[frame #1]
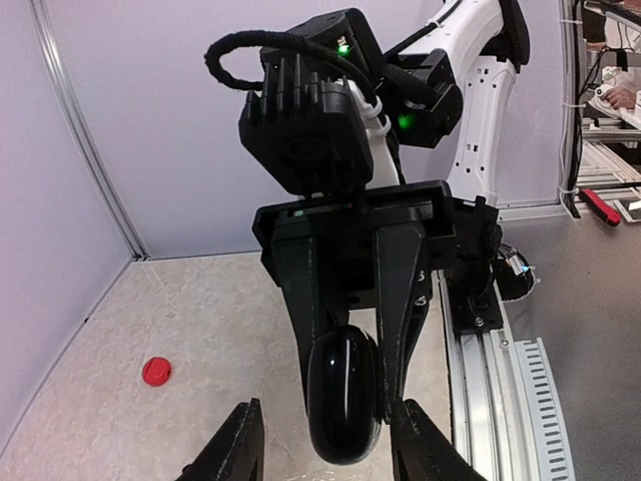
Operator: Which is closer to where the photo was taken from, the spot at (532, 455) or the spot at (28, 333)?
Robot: The spot at (532, 455)
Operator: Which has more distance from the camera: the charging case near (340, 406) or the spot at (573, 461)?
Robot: The spot at (573, 461)
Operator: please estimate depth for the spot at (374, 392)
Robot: 117 mm
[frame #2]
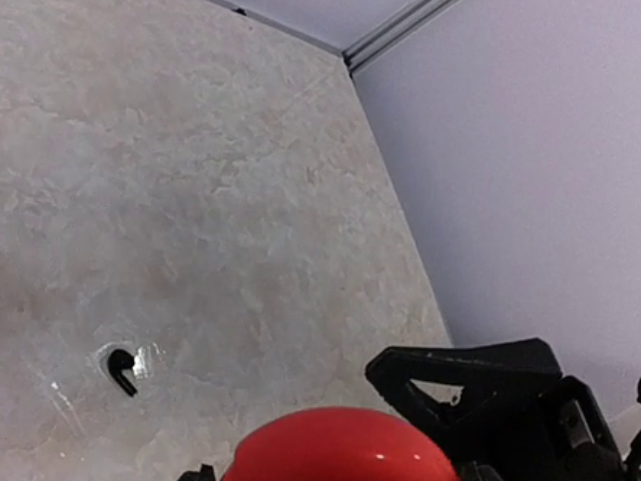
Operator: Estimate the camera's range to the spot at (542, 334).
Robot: 635 mm
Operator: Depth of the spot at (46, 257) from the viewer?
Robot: 300 mm
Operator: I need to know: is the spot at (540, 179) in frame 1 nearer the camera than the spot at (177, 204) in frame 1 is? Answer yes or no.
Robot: Yes
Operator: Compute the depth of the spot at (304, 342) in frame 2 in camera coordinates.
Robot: 445 mm
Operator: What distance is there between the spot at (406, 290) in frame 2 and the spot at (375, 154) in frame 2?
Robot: 205 mm
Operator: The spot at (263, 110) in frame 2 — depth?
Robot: 547 mm
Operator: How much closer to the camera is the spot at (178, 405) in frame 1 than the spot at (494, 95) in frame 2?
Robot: 249 mm
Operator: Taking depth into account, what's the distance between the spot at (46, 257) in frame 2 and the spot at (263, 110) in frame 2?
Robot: 313 mm
